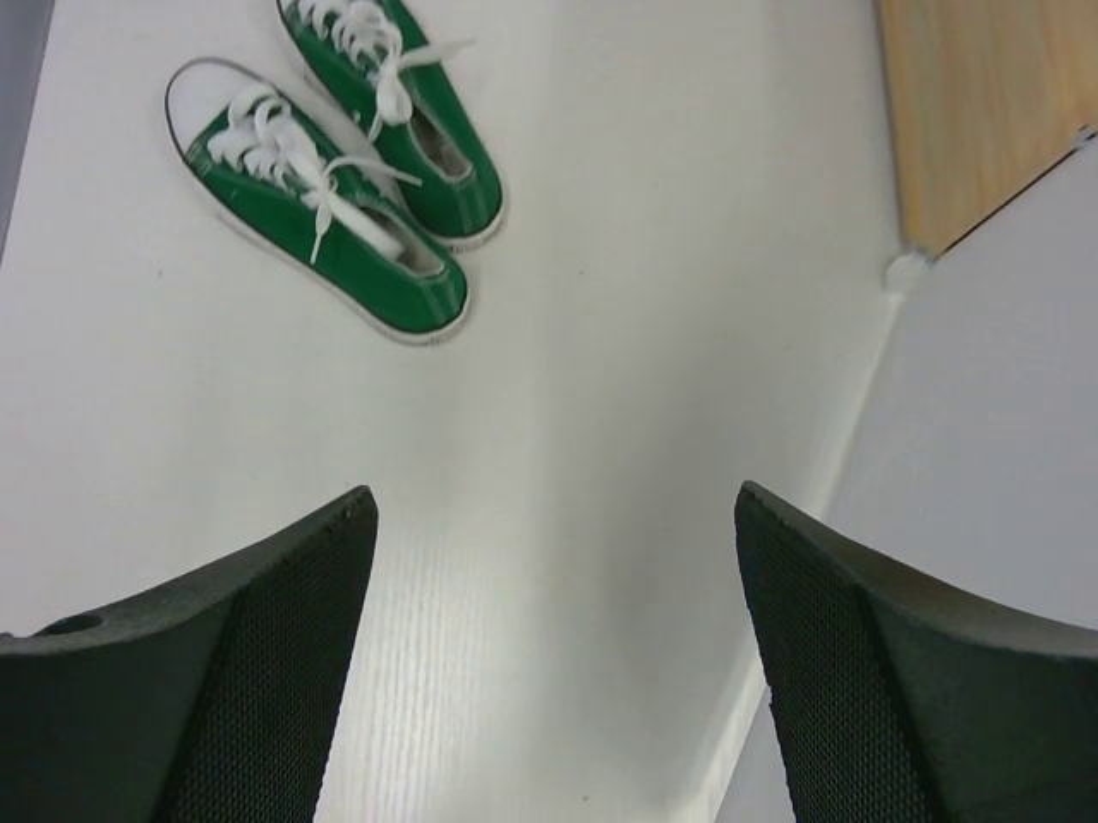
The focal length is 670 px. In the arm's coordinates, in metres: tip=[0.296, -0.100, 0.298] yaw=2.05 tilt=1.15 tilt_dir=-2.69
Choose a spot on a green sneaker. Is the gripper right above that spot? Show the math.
Green sneaker: pixel (299, 198)
Where the gripper would land: (531, 563)
Gap right in the picture ≈ -0.142 m
Gap up in the picture ≈ 0.214 m
Picture right, in the arm's axes = (cos(yaw), sin(yaw)) = (cos(2.05), sin(2.05)) = (-0.461, 0.887)
Picture up, in the arm's axes = (-sin(yaw), cos(yaw)) = (-0.887, -0.461)
Move = gap right × picture right + gap up × picture up = -0.142 × (-0.461, 0.887) + 0.214 × (-0.887, -0.461) = (-0.124, -0.225) m
New position = tip + move = (0.296, -0.100) + (-0.124, -0.225) = (0.172, -0.325) m
Distance to move = √((-0.124)² + (-0.225)²) = 0.257 m
Lined up (within 0.02 m)? 0.257 ≥ 0.02, so no
